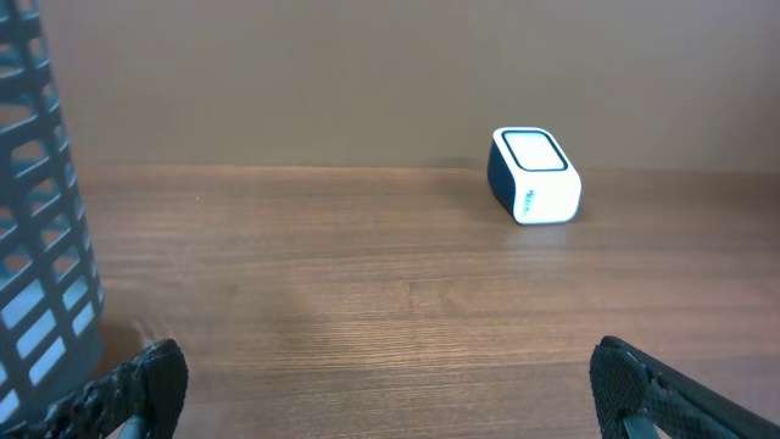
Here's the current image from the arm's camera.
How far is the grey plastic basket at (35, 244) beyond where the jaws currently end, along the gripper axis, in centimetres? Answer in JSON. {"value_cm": 11.0}
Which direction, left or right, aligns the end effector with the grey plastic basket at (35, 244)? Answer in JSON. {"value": "left"}
